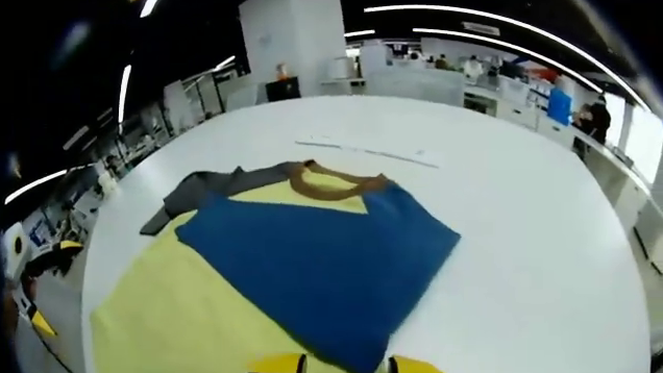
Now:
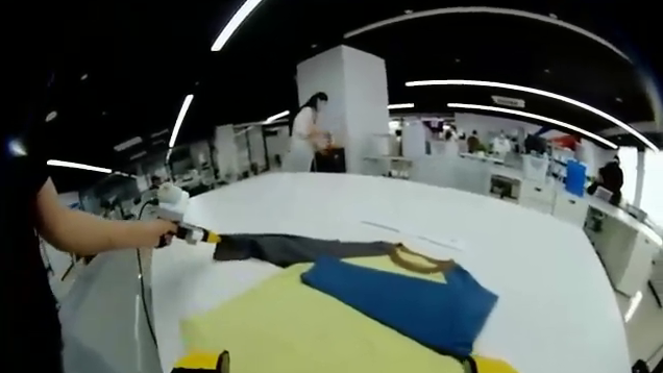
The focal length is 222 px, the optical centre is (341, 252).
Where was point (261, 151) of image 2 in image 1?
[214, 98]
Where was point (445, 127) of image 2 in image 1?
[410, 51]
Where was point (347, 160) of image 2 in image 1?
[301, 88]
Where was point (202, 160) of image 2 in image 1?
[155, 124]
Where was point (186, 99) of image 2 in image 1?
[124, 71]
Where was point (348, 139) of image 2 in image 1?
[302, 68]
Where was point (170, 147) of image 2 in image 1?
[120, 122]
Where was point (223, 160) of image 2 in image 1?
[176, 118]
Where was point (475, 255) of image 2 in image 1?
[454, 172]
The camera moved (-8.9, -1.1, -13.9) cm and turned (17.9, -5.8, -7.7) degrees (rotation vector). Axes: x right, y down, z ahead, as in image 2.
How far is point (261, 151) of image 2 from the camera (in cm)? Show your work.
Match in image 1: (214, 98)
Lens distortion: too large to triangulate
Depth ≈ 487.1 cm
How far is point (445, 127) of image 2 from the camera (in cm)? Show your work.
Match in image 1: (410, 51)
Lens distortion: too large to triangulate
Depth ≈ 418.1 cm
